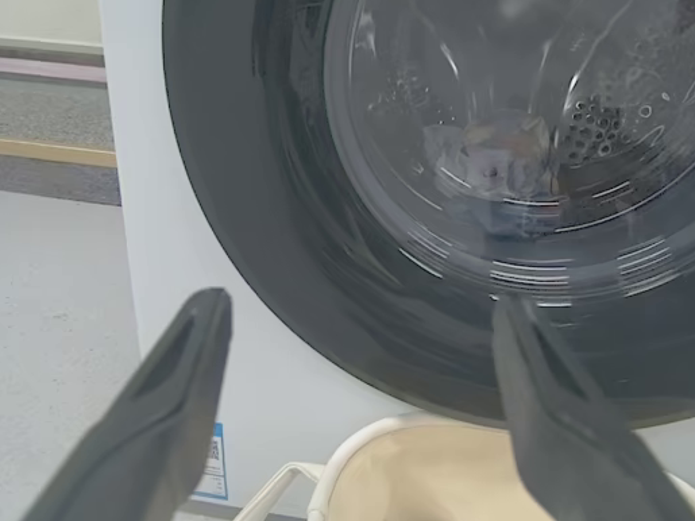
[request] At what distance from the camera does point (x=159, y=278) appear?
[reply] The camera is 488 mm from point (x=159, y=278).
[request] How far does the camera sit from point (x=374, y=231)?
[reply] Maybe 440 mm.
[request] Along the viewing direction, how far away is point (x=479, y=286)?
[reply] Its depth is about 461 mm.
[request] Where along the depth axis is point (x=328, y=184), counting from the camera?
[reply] Approximately 424 mm.
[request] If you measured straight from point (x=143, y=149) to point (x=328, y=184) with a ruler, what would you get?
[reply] Approximately 118 mm.
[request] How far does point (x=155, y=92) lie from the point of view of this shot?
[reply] I'd estimate 396 mm.
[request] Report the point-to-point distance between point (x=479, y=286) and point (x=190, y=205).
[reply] That's roughly 204 mm.
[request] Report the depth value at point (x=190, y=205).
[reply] About 444 mm from the camera.
